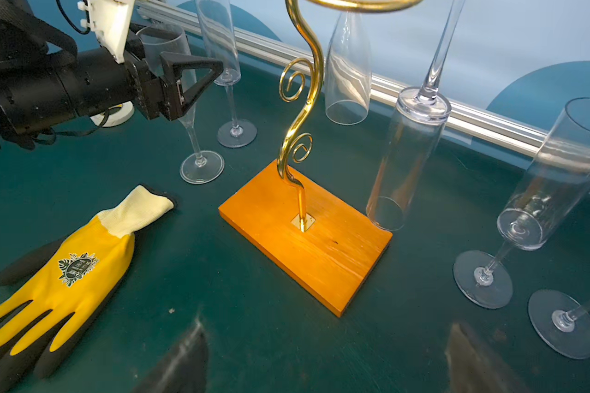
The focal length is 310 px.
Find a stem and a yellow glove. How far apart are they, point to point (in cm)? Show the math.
Stem: at (431, 84), depth ≈ 25.0 cm
Yellow glove: at (58, 301), depth ≈ 34.4 cm
Gap across the image ≈ 42.9 cm
Depth gap = 34.4 − 25.0 = 9.4 cm
Straight-line distance = √(gap across the image² + depth gap²) = √(42.9² + 9.4²) = 43.9 cm
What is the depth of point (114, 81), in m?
0.315
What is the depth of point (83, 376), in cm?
32.0
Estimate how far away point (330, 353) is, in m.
0.337
